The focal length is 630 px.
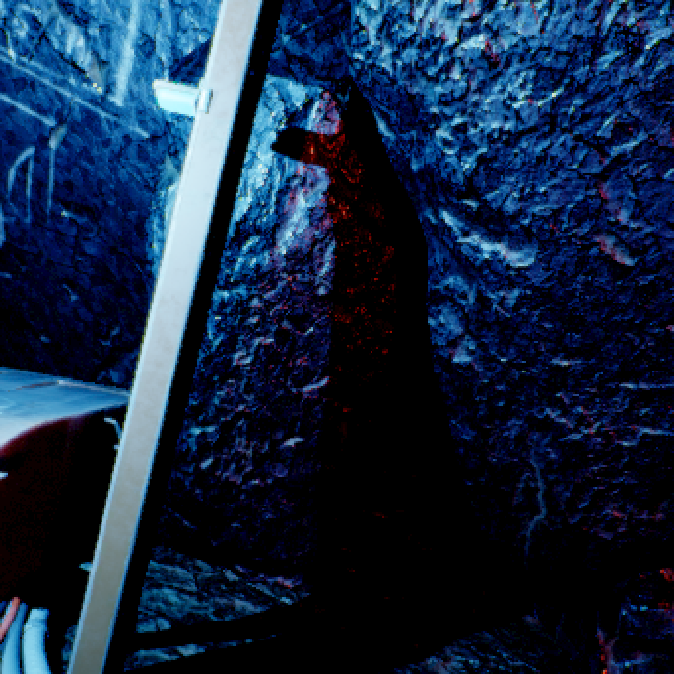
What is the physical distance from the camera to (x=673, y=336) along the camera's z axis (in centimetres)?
186

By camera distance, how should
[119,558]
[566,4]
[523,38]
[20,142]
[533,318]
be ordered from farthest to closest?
1. [20,142]
2. [533,318]
3. [119,558]
4. [523,38]
5. [566,4]

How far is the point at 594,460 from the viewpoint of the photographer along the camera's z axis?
7.67 ft

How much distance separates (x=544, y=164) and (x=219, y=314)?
142cm

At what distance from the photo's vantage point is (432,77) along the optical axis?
1733 millimetres

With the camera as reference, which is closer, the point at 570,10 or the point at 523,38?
the point at 570,10

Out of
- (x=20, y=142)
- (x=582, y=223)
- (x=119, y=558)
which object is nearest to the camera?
(x=582, y=223)

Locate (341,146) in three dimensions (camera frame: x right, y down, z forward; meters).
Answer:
(0.02, -0.73, 2.40)

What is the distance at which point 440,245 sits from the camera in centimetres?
223

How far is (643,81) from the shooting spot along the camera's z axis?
1.47 meters

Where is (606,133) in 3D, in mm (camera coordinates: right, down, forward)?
(683, -519, 1590)

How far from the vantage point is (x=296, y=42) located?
241 centimetres

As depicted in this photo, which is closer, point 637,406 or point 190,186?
point 190,186

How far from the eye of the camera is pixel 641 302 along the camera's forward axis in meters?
1.85

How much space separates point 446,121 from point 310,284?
958 millimetres

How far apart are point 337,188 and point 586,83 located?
1092 millimetres

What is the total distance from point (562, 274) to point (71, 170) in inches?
101

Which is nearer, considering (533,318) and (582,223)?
(582,223)

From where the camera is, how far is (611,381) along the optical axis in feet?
6.89

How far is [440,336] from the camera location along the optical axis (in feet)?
8.02

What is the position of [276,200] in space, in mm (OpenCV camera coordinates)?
(-230, -533, 2443)

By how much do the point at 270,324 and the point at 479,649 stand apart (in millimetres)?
1871

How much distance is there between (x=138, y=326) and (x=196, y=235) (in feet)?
6.60
